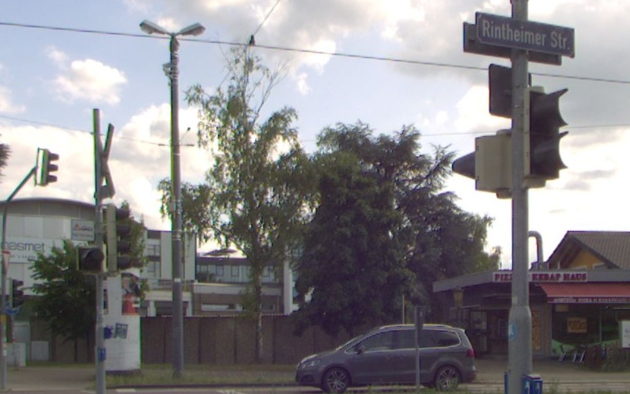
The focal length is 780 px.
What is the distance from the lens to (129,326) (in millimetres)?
27426

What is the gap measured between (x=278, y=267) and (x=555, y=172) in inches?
1137

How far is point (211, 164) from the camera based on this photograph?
115ft

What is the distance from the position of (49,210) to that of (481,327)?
93.6ft

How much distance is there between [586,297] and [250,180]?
15.3 metres

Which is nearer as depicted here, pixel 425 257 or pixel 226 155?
pixel 226 155

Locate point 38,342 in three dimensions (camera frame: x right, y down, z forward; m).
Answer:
(-15.72, 7.99, 44.28)

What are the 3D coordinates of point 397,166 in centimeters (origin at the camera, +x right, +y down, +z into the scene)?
(655, -223, 6184)

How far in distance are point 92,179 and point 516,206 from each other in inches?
387

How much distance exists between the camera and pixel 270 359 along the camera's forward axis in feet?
121

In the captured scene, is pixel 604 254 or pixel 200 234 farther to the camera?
pixel 604 254

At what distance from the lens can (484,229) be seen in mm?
71546

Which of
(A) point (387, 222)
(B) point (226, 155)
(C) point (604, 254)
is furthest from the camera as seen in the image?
(C) point (604, 254)

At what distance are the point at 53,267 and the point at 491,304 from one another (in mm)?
21188

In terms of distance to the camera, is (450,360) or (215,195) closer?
(450,360)

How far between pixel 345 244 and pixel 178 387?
32.6 feet

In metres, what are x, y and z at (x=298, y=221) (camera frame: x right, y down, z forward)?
(-0.70, 1.03, 34.23)

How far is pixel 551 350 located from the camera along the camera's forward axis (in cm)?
3450

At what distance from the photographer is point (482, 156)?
558 cm

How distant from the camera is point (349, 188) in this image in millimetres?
31962

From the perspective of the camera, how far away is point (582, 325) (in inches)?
1368

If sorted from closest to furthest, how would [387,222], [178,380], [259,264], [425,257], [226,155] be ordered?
[178,380], [387,222], [259,264], [226,155], [425,257]

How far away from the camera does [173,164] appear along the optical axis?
2486 cm
